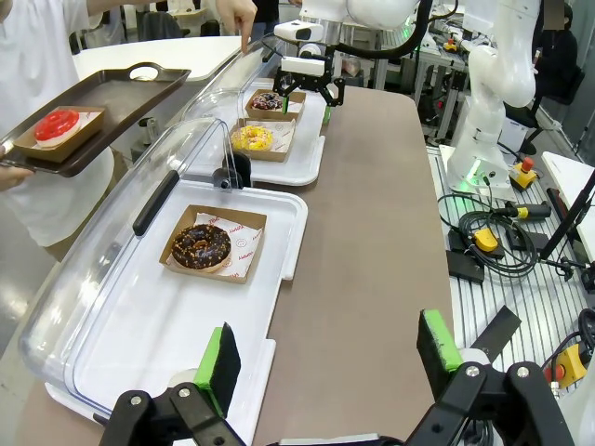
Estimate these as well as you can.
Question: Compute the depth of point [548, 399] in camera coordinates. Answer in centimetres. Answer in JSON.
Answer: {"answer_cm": 7.5}

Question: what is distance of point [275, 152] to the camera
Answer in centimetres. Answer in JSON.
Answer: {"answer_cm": 68.4}

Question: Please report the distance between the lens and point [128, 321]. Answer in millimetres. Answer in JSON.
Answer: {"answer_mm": 439}

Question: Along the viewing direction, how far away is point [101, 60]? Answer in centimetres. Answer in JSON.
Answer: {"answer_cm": 133.1}

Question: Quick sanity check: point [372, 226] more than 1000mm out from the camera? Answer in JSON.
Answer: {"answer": false}

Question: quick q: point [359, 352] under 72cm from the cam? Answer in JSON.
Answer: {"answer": true}

